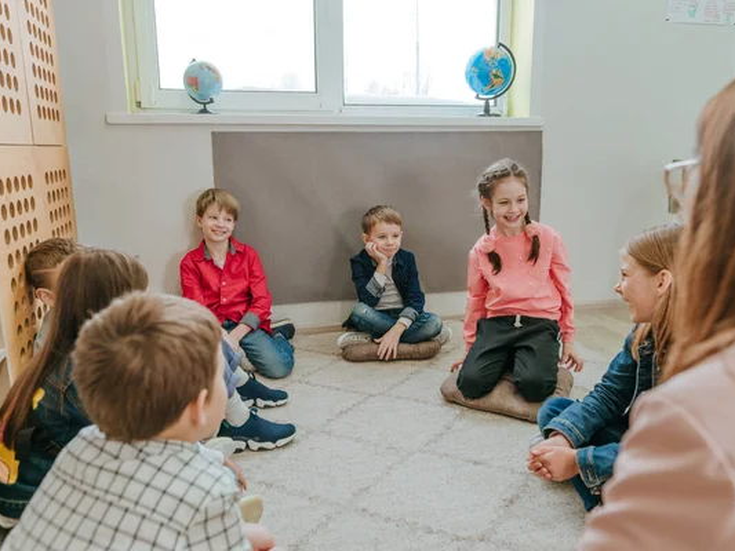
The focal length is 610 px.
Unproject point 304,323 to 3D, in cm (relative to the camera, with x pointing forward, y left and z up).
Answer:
(265, 27, -20)

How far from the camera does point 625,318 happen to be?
8.97ft

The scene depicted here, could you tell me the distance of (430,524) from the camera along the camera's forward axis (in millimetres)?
1249

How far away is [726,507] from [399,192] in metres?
2.25

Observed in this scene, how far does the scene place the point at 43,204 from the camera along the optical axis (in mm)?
1938

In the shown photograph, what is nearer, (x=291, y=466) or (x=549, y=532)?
(x=549, y=532)

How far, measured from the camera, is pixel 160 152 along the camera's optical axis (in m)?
2.37

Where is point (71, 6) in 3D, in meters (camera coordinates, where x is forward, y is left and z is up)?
(2.21, 1.06, 0.96)

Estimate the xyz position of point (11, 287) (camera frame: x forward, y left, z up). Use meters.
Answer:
(1.58, 0.90, -0.03)

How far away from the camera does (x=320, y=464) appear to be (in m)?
1.50

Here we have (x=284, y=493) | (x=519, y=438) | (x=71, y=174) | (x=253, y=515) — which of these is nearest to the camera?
(x=253, y=515)

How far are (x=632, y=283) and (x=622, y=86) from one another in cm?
172

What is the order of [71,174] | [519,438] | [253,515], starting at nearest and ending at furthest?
[253,515] < [519,438] < [71,174]

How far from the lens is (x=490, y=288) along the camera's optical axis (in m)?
2.01

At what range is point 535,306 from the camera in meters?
1.95

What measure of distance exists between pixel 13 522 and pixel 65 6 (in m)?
1.83

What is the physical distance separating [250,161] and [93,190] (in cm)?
60

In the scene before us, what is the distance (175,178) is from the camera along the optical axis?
7.88 ft

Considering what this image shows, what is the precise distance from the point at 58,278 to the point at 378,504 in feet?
2.56

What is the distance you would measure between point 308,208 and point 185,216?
486mm

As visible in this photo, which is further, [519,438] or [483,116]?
[483,116]

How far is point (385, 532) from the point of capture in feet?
4.01
